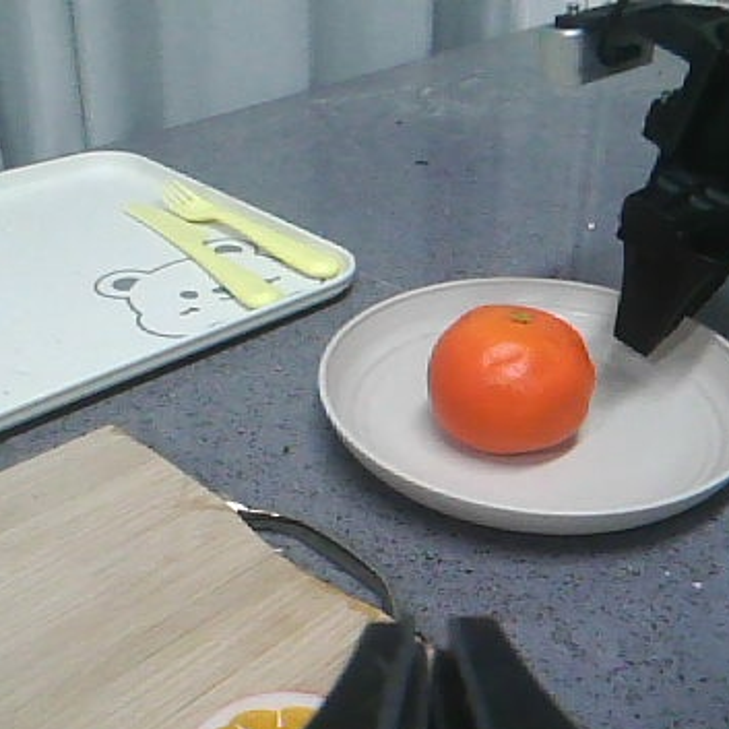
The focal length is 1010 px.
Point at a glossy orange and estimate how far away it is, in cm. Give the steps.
Location: (513, 376)
Endpoints: (428, 379), (595, 379)
Size in the image = 595 - 428 = 167 px
Real size ≈ 7.2 cm
Depth = focal length · real size / size in the image = 1010 · 7.2 / 167 = 43.5 cm
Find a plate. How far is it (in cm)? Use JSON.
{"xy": [672, 428], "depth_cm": 46.7}
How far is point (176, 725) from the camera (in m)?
0.304
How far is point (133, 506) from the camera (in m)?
0.386
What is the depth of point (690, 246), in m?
0.444
